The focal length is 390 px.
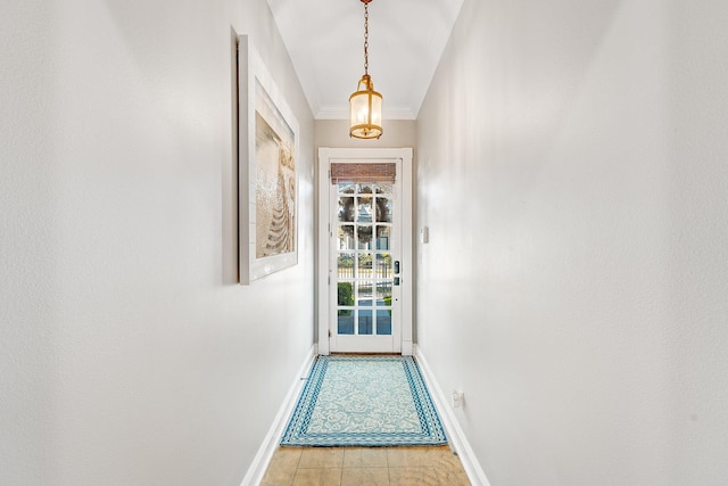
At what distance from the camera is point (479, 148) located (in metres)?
1.88

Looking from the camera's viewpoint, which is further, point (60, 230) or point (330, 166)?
point (330, 166)

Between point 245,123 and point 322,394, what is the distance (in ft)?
7.01

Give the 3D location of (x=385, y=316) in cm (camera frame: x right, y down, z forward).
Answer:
(22, 77, 406)

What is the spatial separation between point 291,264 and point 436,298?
115 cm

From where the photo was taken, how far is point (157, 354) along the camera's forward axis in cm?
104

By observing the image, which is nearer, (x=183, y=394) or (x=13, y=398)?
(x=13, y=398)

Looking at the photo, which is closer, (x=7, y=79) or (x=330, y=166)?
(x=7, y=79)

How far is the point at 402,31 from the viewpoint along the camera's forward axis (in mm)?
2607

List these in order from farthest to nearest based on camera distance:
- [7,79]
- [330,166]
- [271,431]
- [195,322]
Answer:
[330,166]
[271,431]
[195,322]
[7,79]

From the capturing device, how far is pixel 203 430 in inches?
51.9

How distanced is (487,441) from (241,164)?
1.62m

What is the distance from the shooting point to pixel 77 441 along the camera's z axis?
760 mm

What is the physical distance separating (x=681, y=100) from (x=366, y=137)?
196 cm

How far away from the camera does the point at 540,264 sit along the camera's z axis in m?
1.24

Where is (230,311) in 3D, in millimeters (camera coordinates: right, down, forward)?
(-536, 274, 1564)

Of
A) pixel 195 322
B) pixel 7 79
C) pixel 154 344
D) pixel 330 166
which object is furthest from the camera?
pixel 330 166

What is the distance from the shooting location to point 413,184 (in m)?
4.02

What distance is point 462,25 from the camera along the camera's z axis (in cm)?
217

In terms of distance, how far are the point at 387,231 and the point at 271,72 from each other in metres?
2.15

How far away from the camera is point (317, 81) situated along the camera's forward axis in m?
3.38

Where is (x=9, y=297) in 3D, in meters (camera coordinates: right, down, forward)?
(-0.56, 0.09, 0.61)

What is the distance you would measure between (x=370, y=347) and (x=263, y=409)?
2075 millimetres
